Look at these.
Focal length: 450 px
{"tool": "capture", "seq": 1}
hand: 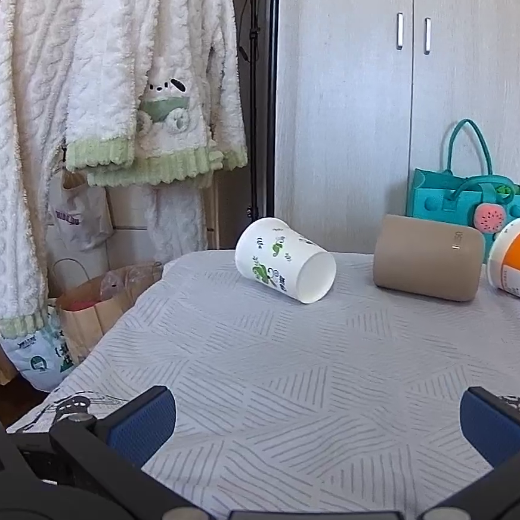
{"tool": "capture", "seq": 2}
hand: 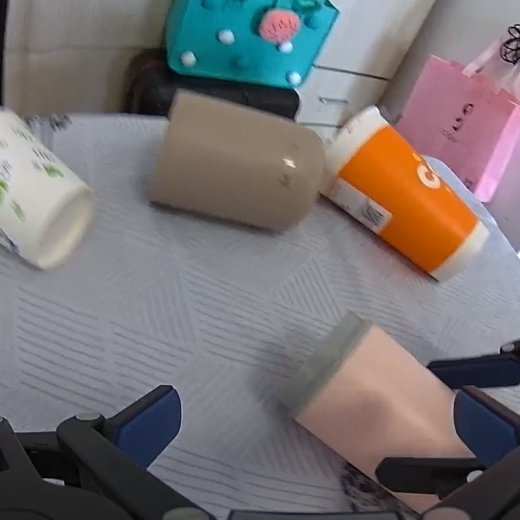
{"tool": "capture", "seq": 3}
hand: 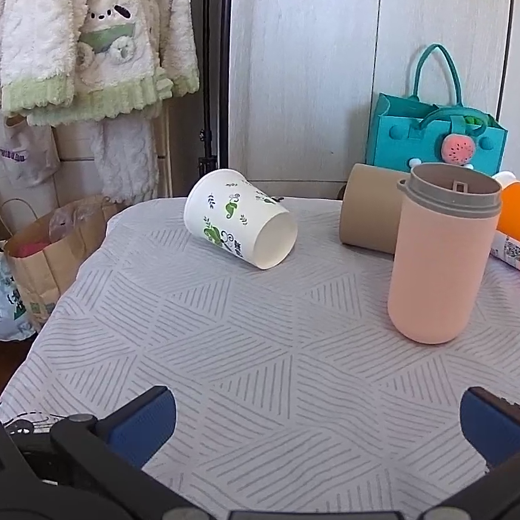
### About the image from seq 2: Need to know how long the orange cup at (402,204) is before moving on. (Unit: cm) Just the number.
13.8

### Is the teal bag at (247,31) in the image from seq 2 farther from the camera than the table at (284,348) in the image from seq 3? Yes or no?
Yes.

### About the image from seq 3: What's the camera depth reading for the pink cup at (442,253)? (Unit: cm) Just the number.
25.9

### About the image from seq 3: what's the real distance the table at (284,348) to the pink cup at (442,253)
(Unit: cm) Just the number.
11.7

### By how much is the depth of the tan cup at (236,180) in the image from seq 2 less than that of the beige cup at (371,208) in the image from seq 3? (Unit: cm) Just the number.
11.3

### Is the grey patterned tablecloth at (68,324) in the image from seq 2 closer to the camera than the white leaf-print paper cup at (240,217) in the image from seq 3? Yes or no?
Yes.

